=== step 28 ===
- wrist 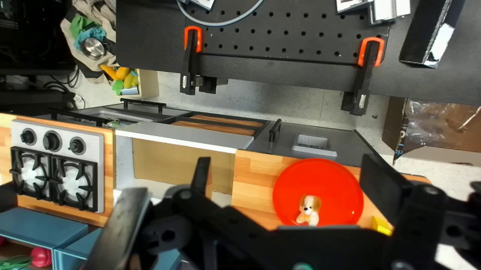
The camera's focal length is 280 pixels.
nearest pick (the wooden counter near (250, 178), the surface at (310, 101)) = the wooden counter near (250, 178)
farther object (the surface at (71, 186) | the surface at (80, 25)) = the surface at (80, 25)
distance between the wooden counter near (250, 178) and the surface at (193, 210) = 0.531 meters
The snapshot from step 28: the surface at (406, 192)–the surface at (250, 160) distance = 0.509 meters
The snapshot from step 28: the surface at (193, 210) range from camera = 0.105 meters
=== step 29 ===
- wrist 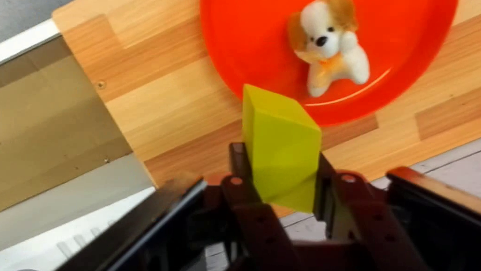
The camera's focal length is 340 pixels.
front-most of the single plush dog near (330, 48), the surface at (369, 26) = the single plush dog near (330, 48)
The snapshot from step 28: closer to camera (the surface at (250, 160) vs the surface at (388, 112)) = the surface at (250, 160)
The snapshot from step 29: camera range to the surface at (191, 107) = 0.276 meters
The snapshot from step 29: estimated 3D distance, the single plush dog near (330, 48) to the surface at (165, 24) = 0.120 meters
